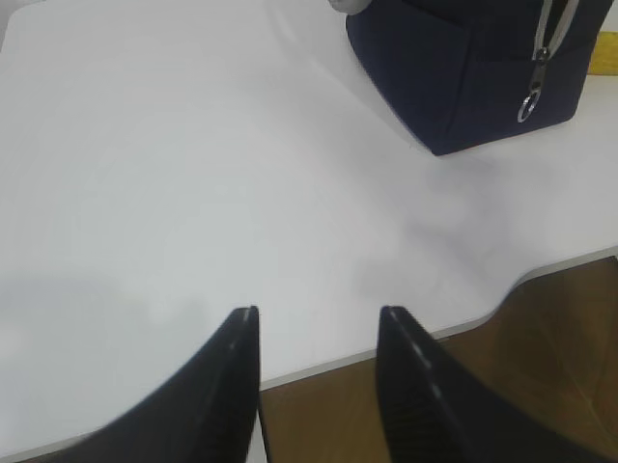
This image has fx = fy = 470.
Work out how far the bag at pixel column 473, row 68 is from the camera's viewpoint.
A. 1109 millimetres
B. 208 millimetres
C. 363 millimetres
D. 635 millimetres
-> C
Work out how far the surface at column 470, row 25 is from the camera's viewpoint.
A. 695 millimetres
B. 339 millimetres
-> B
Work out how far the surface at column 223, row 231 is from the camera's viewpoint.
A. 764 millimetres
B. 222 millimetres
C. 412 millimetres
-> C
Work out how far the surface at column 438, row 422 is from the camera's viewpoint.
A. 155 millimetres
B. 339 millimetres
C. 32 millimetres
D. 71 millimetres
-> D
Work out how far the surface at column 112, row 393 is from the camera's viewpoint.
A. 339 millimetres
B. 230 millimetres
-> A
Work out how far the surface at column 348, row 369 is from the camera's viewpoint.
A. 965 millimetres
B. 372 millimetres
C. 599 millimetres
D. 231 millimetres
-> B
